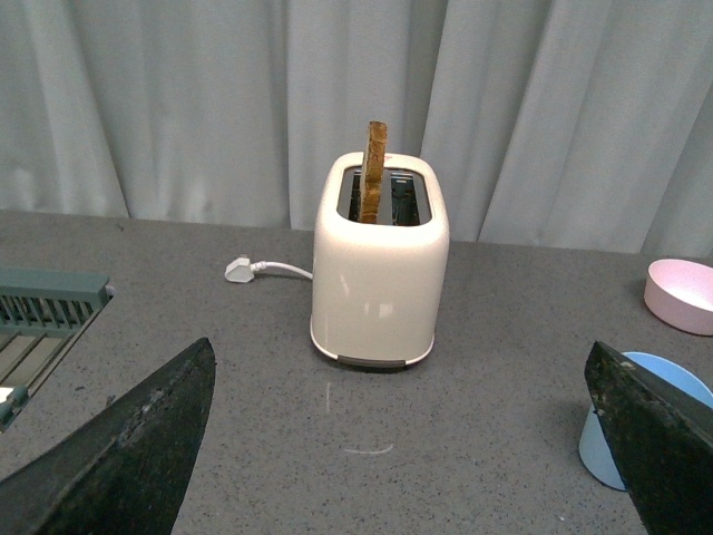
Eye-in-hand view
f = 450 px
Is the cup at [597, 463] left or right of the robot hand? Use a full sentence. From the hand's current position, the cup at [597, 463] is to the right.
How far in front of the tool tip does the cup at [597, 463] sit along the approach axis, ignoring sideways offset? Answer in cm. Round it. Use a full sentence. The cup at [597, 463] lies ahead of the gripper tips, along the gripper axis, by 17 cm.
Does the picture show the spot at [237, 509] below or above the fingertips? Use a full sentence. The spot at [237, 509] appears below the fingertips in the picture.
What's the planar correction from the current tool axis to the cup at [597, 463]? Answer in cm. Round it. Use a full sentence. Move the gripper 20 cm to the right and 26 cm down.
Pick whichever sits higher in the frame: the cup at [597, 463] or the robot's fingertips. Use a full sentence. In the frame, the robot's fingertips appear higher than the cup at [597, 463].
